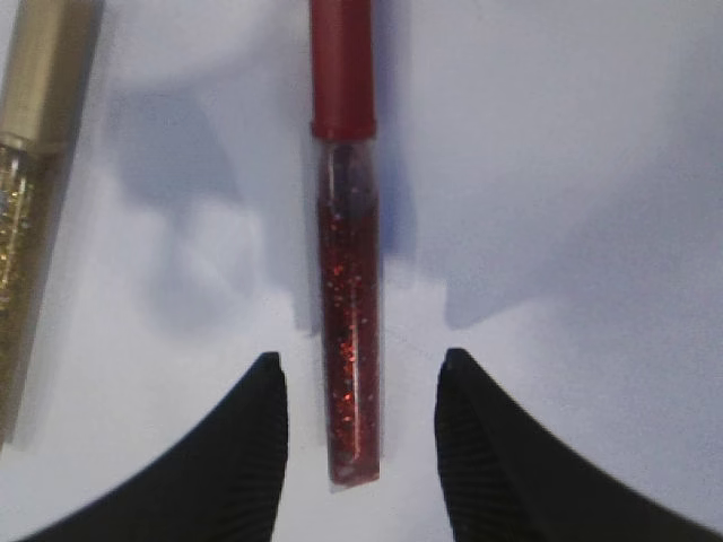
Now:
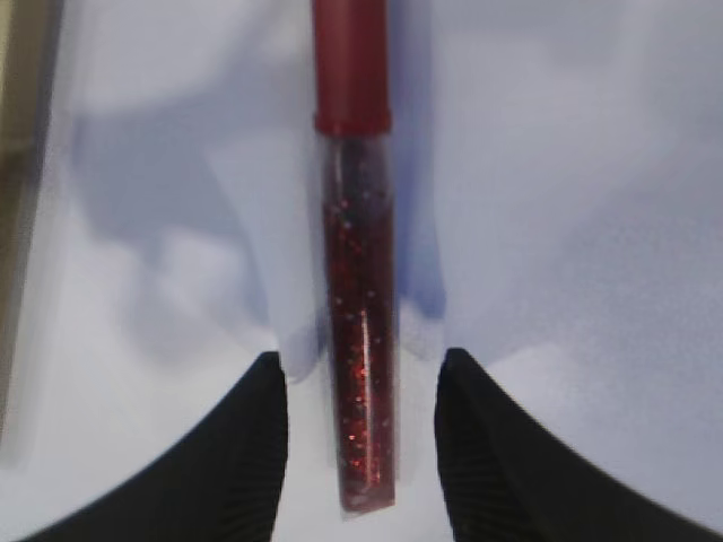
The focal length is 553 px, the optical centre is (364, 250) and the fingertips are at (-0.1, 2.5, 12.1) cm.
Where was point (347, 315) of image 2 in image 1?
[337, 297]
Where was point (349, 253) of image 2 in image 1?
[339, 241]
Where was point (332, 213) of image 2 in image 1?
[325, 207]
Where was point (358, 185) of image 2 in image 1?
[348, 183]
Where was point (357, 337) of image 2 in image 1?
[346, 317]
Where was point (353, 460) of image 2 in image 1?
[341, 432]
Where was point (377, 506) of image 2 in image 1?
[363, 479]
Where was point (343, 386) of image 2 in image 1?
[334, 363]
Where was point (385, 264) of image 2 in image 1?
[371, 252]
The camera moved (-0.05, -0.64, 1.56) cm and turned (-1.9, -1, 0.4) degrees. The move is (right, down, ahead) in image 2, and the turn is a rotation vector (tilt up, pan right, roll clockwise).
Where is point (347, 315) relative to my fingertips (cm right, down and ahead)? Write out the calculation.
Match in image 1: (337, 297)
Lens distortion: small
With the camera's turn undone = (337, 297) rotated by (1.9, 1, -0.4) degrees = (347, 279)
Shift in y = 279 - 315 = -36 px
Pixels from centre = 279 - 250 = 29 px
Depth = (focal length × move down - pixels from centre × move ahead) / shift = (553 × (-0.64) - 29 × 1.56) / (-36) = (-353.92 - 45.24) / (-36) = -399.16 / (-36) = 11.1 cm
Right of the camera = (x - centre x) × depth / focal length = (347 - 364) × 11.1 / 553 = -0.3 cm
Down from the camera = (y - centre y) × depth / focal length = (315 - 250) × 11.1 / 553 = 1.3 cm
Offset = (right, down, depth) - fingertips = (-0.3, 1.3, 11.1) - (-0.1, 2.5, 12.1) = (-0.2, -1.2, -1.0) cm
Between the fingers? maybe
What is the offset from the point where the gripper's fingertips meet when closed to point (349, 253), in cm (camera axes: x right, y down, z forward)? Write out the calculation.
Match in image 1: (339, 241)
Lens distortion: small
With the camera's turn undone = (339, 241) rotated by (1.9, 1, -0.4) degrees = (349, 223)
Shift in y = 223 - 253 = -30 px
Pixels from centre = 223 - 250 = -27 px
Depth = (focal length × move down - pixels from centre × move ahead) / shift = (553 × (-0.64) - (-27) × 1.56) / (-30) = (-353.92 - (-42.12)) / (-30) = -311.8 / (-30) = 10.4 cm
Right of the camera = (x - centre x) × depth / focal length = (349 - 364) × 10.4 / 553 = -0.3 cm
Down from the camera = (y - centre y) × depth / focal length = (253 - 250) × 10.4 / 553 = 0.1 cm
Offset = (right, down, depth) - fingertips = (-0.3, 0.1, 10.4) - (-0.1, 2.5, 12.1) = (-0.2, -2.4, -1.7) cm
Between the fingers? no
